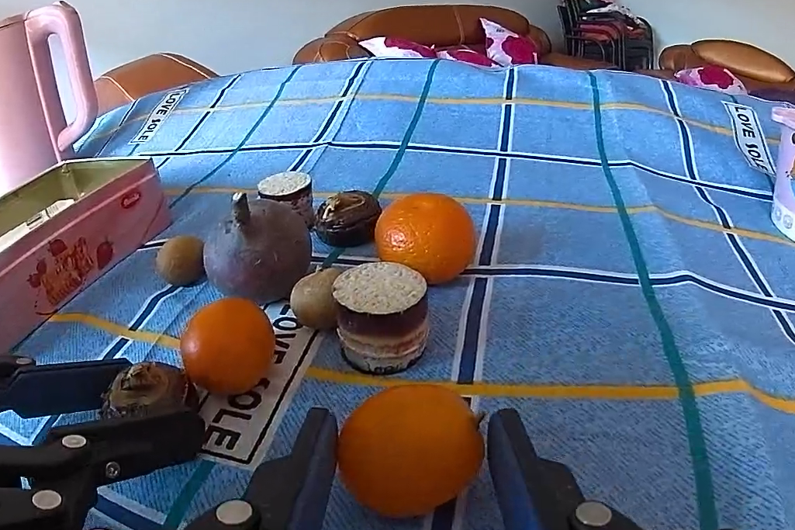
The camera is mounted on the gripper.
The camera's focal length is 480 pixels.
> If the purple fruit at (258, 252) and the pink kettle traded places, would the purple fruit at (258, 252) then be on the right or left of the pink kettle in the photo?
left
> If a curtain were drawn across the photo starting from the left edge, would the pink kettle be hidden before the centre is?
yes
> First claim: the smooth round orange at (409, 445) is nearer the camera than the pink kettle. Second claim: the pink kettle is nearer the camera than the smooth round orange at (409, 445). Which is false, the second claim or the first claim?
the second claim
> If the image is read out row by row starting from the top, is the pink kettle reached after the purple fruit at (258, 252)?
no
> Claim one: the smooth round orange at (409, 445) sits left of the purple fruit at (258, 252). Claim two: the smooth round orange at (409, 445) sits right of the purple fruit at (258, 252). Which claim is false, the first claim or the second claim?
the first claim
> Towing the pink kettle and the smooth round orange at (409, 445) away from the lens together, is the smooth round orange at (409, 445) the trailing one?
yes
